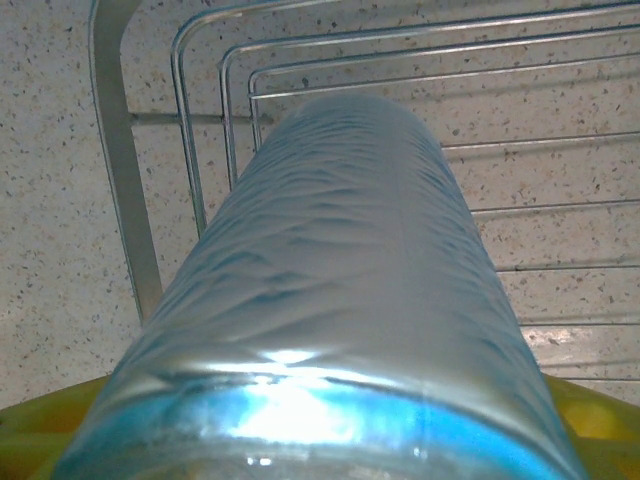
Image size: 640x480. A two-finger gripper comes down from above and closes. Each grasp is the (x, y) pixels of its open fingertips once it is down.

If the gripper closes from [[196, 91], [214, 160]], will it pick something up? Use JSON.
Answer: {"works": false, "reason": "misses"}

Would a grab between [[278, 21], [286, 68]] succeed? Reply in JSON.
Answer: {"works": true}

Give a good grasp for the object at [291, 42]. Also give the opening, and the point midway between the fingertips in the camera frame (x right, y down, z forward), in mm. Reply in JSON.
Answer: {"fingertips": [[283, 12], [300, 75]], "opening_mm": 29, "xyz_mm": [-13, -94, 186]}

